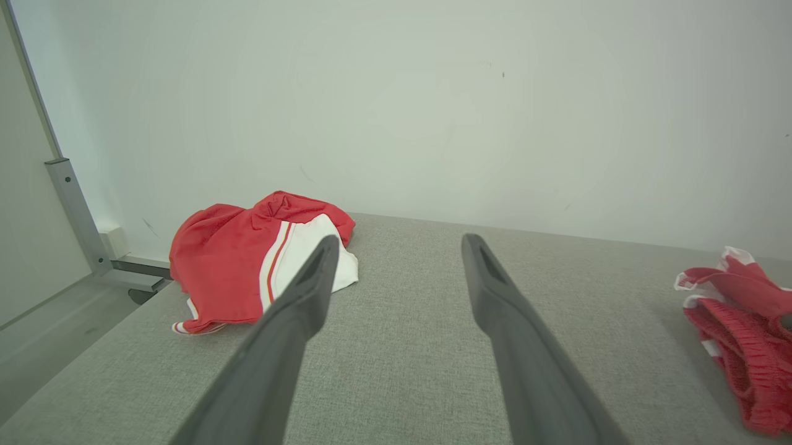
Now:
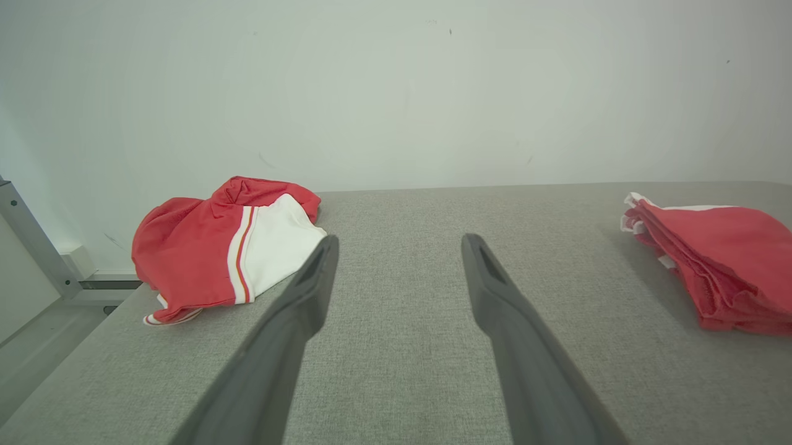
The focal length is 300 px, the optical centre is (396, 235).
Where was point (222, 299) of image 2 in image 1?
[250, 317]
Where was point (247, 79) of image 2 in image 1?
[302, 95]
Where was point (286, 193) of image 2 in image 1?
[323, 213]
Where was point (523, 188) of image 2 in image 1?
[560, 239]
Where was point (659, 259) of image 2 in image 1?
[704, 343]
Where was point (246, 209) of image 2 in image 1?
[284, 224]
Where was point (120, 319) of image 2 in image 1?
[148, 316]
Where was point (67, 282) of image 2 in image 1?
[100, 259]
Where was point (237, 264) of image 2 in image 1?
[268, 281]
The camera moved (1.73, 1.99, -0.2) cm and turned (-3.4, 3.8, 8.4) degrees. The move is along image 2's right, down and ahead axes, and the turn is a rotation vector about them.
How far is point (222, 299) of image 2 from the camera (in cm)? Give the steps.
In image 1: (250, 317)
Lens distortion: small
With the camera's turn undone = (250, 317) rotated by (3.4, -3.8, -8.4) degrees = (240, 323)
Parallax in y = 323 - 299 = 24 px
Pixels from centre = 323 - 235 = 88 px
Depth = (focal length * move down - pixels from centre * move ahead) / parallax = (300 * 1.99 - 88 * (-0.2)) / 24 = (597 - (-17.6)) / 24 = 614.6 / 24 = 25.6 cm
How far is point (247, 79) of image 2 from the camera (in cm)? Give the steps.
In image 1: (302, 95)
Lens distortion: small
With the camera's turn undone = (302, 95) rotated by (3.4, -3.8, -8.4) degrees = (254, 87)
Parallax in y = 87 - 79 = 8 px, too small to triangulate
Estimated depth: about 57.9 cm
